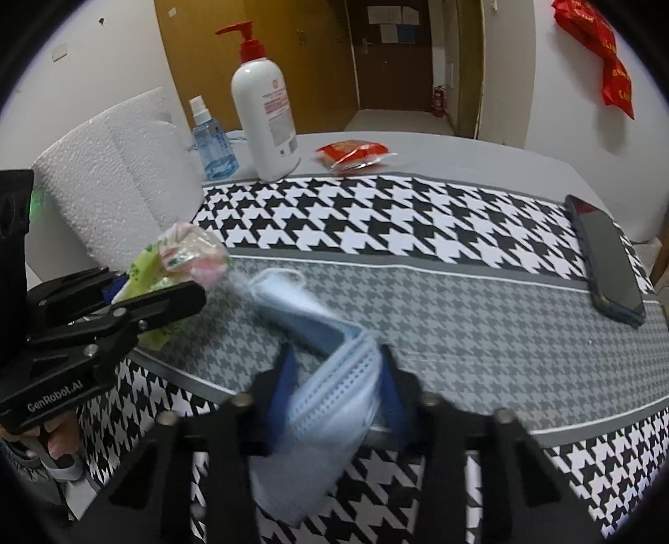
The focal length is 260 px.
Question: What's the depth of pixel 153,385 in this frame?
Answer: Roughly 13.6 cm

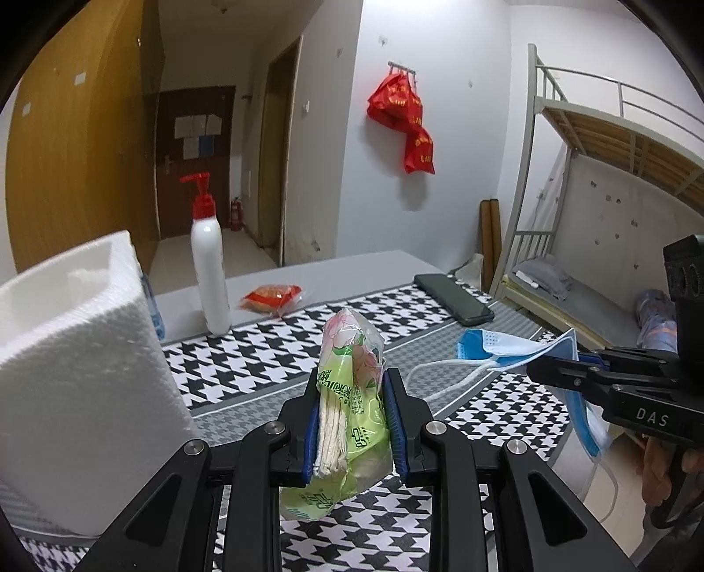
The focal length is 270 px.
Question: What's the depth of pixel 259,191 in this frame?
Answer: Roughly 248.2 cm

